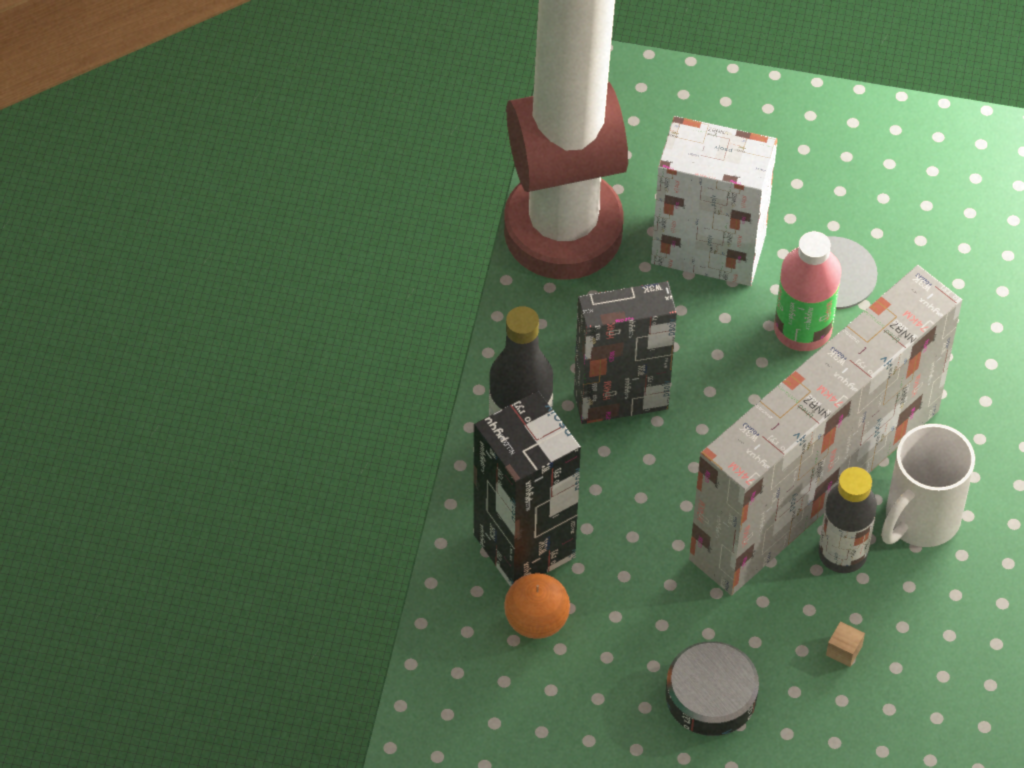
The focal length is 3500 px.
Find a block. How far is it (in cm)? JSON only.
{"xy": [845, 644], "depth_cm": 326.1}
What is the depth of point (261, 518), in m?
4.193
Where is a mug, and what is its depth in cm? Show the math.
Pixel: (928, 486)
Edge pixels: (918, 545), (941, 425)
Apparent size = √((941 − 918)² + (545 − 425)²) = 122 px
Actual size ≈ 12.1 cm
Distance = focal length × actual size / apparent size = 3500 × 12.1 / 122 = 347.1 cm
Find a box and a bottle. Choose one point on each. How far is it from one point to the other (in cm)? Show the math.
Box: pixel (822, 428), depth ≈ 320.4 cm
Bottle: pixel (807, 294), depth ≈ 338.5 cm
Gap in the image plane ≈ 12.7 cm
Depth gap = 338.5 − 320.4 = 18.1 cm
Total distance = √(gap in the image plane² + depth gap²) = √(12.7² + 18.1²) = 22.1 cm
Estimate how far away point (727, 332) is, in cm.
347.9
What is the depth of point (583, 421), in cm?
341.4
